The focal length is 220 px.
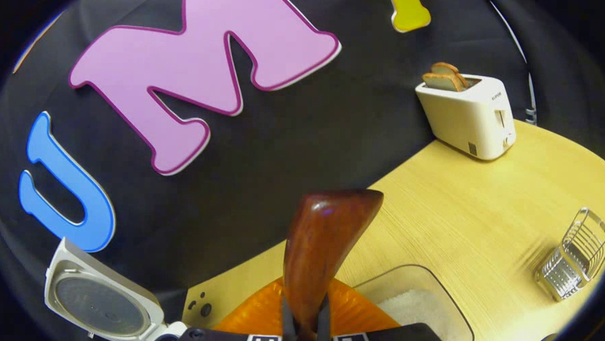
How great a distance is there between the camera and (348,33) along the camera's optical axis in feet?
0.966

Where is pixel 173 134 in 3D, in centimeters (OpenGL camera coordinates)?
(-19.0, 6.4, -27.8)

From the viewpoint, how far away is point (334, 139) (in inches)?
15.88

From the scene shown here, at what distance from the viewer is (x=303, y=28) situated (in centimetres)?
26.2

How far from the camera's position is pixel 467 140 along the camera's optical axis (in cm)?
35.7

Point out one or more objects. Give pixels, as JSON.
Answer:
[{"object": "rice tray", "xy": [459, 322]}]

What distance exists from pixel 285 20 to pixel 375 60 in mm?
184

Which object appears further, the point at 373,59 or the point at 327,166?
the point at 327,166

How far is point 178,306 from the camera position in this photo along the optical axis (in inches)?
19.22

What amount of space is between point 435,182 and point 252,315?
455 mm

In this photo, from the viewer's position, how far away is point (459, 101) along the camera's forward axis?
30.7 cm

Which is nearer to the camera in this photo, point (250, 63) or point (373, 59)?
point (250, 63)

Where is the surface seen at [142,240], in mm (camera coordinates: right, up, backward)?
(-348, -165, -356)

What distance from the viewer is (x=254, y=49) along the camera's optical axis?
0.848 ft

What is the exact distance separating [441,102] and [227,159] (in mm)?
434

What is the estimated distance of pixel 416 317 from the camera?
0.646 feet

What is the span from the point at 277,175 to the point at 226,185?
0.318 ft

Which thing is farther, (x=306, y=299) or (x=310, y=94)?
(x=310, y=94)
